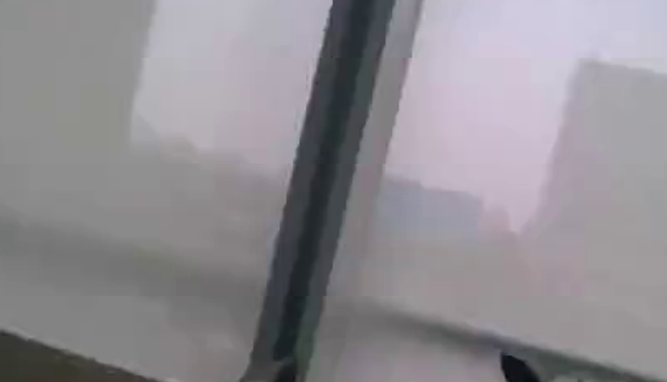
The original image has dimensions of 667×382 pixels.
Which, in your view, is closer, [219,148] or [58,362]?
[58,362]

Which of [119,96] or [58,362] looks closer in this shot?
[58,362]

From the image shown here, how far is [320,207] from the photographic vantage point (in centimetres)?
90.5

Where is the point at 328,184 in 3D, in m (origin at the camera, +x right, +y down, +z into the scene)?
(-0.007, -0.009, 0.908)

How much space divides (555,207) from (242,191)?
0.511 meters

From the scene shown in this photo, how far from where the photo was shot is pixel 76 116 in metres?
0.992

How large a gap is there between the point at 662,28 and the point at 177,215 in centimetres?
84.0

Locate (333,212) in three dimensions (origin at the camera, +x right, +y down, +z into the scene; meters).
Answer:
(0.001, 0.037, 0.902)

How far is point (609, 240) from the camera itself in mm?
797

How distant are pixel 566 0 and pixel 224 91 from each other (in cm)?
57.7

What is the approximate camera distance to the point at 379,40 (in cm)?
91.0

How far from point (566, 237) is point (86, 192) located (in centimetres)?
81.0

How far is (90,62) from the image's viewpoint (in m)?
0.999

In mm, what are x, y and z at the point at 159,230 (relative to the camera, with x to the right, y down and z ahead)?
(-295, 70, 944)

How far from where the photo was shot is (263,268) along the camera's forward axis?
2.985ft

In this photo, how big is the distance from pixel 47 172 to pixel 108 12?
0.301m

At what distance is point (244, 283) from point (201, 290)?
76 mm

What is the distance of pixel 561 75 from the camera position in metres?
0.845

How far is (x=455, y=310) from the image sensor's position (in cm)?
83.3

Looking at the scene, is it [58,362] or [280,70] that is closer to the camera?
[58,362]

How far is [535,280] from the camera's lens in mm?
812
